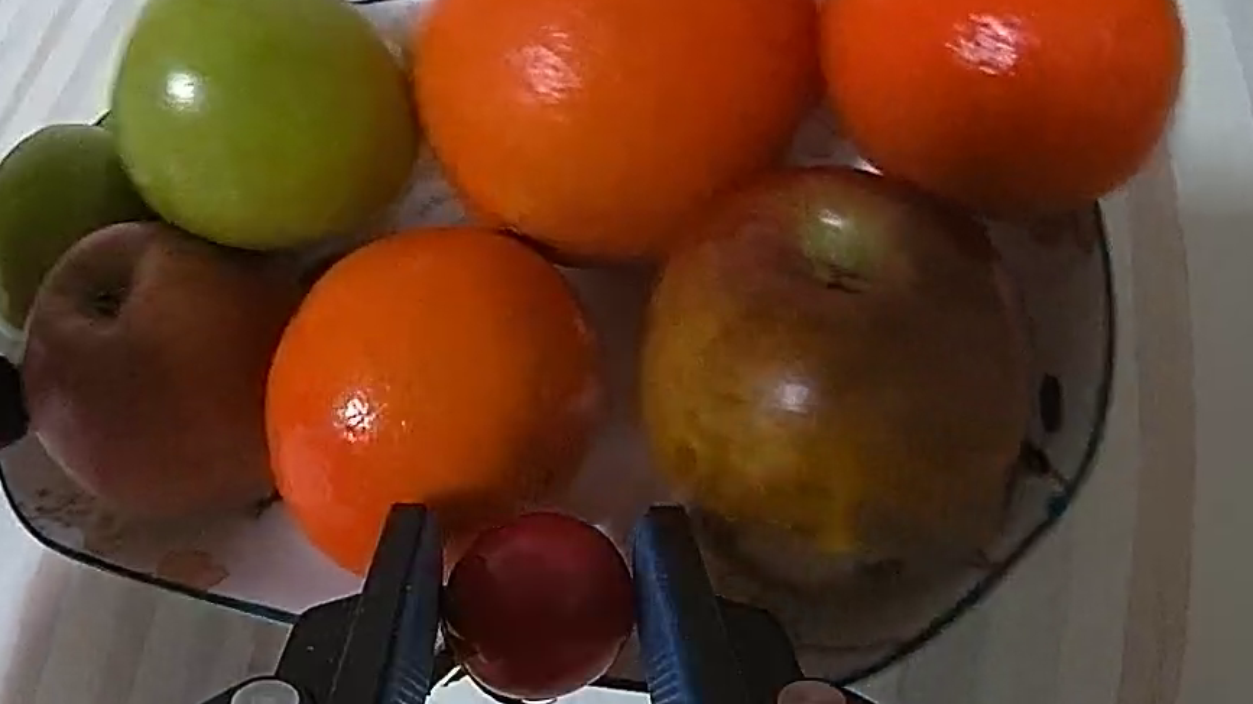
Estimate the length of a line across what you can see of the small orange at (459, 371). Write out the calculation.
True size ≈ 5.5 cm
Edges: (269, 446), (587, 321)
Apparent size = √((587 - 269)² + (446 - 321)²) = 342 px
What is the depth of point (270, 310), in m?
0.16
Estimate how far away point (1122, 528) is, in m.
0.14
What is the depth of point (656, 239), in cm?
14.6
